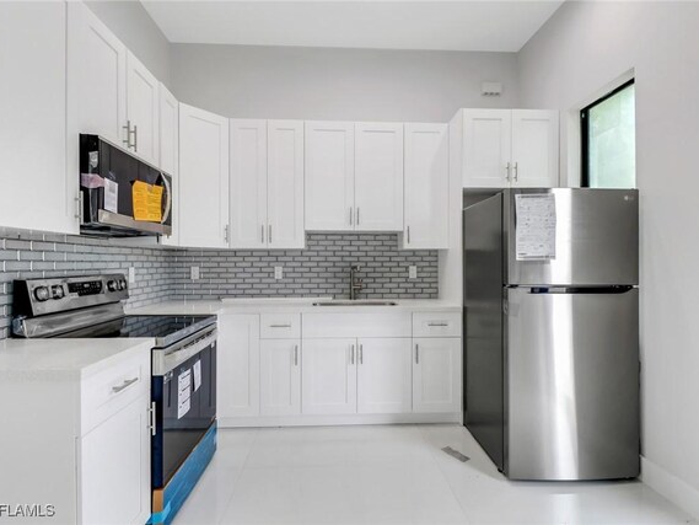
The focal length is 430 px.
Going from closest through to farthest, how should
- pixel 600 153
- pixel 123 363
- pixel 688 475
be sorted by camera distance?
pixel 123 363
pixel 688 475
pixel 600 153

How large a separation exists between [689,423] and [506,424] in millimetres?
846

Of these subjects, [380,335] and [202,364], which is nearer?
[202,364]

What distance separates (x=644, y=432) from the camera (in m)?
2.30

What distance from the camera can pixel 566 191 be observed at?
231 centimetres

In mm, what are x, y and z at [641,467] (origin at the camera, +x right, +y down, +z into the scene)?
(1625, 1139, 2320)

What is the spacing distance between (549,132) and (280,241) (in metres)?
2.20

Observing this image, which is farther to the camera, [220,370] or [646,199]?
[220,370]

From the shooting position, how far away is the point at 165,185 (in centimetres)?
254

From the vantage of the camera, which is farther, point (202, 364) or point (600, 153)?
point (600, 153)

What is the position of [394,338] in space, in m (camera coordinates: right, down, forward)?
(0.34, 0.56, 3.14)

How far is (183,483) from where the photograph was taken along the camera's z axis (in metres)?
2.14

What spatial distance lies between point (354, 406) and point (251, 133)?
2.24 m

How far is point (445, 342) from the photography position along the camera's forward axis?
10.3 feet

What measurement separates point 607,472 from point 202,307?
274cm

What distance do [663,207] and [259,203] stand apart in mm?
2642

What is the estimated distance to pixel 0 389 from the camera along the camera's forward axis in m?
1.39

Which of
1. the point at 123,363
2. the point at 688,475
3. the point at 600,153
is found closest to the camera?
the point at 123,363

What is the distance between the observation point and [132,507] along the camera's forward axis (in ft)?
5.66

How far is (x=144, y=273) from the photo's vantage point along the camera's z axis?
3.16 meters

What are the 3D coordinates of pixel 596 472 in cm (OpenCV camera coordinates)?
(136, 115, 230)

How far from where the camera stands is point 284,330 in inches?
123

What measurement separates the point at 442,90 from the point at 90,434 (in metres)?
3.52
